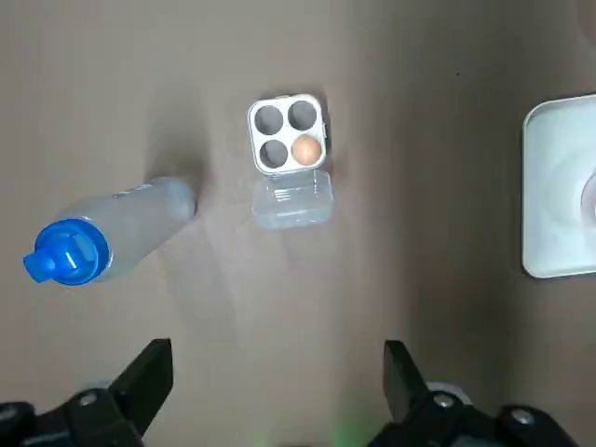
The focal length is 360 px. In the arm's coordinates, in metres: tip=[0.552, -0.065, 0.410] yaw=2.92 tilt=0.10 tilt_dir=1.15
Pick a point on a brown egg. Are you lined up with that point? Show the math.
Brown egg: at (307, 151)
Going straight down, the gripper lands at: (301, 218)
Gap right in the picture ≈ 0.006 m
Gap up in the picture ≈ 0.076 m
Picture right, in the arm's axes = (cos(yaw), sin(yaw)) = (cos(2.92), sin(2.92)) = (-0.976, 0.220)
Picture up, in the arm's axes = (-sin(yaw), cos(yaw)) = (-0.220, -0.976)
Move = gap right × picture right + gap up × picture up = 0.006 × (-0.976, 0.220) + 0.076 × (-0.220, -0.976) = (-0.023, -0.073) m
Goal = tip + move = (0.552, -0.065) + (-0.023, -0.073) = (0.529, -0.138) m
Distance to move = √((-0.023)² + (-0.073)²) = 0.077 m
Lined up (within 0.02 m)? 0.077 ≥ 0.02, so no
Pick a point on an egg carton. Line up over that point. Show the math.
Egg carton: at (277, 120)
Going straight down, the gripper lands at: (301, 218)
Gap right in the picture ≈ -0.036 m
Gap up in the picture ≈ 0.119 m
Picture right, in the arm's axes = (cos(yaw), sin(yaw)) = (cos(2.92), sin(2.92)) = (-0.976, 0.220)
Picture up, in the arm's axes = (-sin(yaw), cos(yaw)) = (-0.220, -0.976)
Move = gap right × picture right + gap up × picture up = -0.036 × (-0.976, 0.220) + 0.119 × (-0.220, -0.976) = (0.009, -0.124) m
Goal = tip + move = (0.552, -0.065) + (0.009, -0.124) = (0.561, -0.189) m
Distance to move = √(0.009² + (-0.124)²) = 0.124 m
Lined up already (within 0.02 m)? 0.124 ≥ 0.02, so no
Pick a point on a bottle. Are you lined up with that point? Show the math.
Bottle: at (98, 237)
Going straight down, the gripper lands at: (301, 218)
Gap right in the picture ≈ -0.183 m
Gap up in the picture ≈ 0.003 m
Picture right, in the arm's axes = (cos(yaw), sin(yaw)) = (cos(2.92), sin(2.92)) = (-0.976, 0.220)
Picture up, in the arm's axes = (-sin(yaw), cos(yaw)) = (-0.220, -0.976)
Move = gap right × picture right + gap up × picture up = -0.183 × (-0.976, 0.220) + 0.003 × (-0.220, -0.976) = (0.178, -0.043) m
Goal = tip + move = (0.552, -0.065) + (0.178, -0.043) = (0.730, -0.108) m
Distance to move = √(0.178² + (-0.043)²) = 0.183 m
Lined up (within 0.02 m)? 0.183 ≥ 0.02, so no
